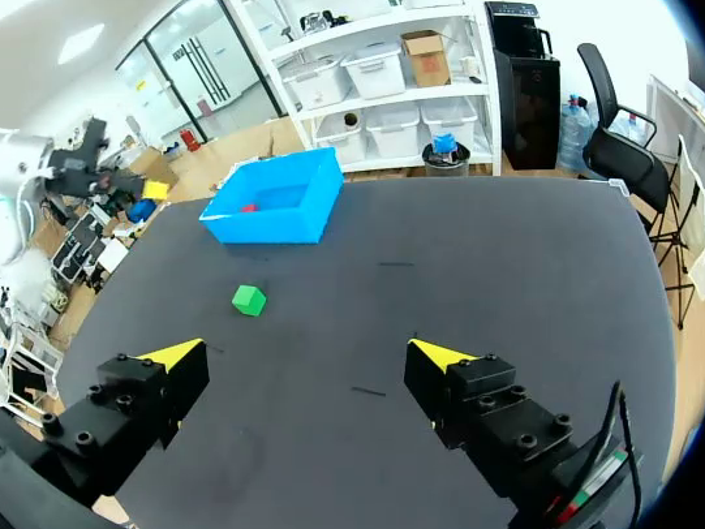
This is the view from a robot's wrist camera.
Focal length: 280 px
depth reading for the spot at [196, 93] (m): 3.049
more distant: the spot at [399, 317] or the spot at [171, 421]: spot at [399, 317]
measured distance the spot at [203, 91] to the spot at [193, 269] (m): 4.061
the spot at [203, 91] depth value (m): 3.037
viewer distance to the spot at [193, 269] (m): 0.466
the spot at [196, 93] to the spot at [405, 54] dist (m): 3.570
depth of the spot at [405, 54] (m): 1.109
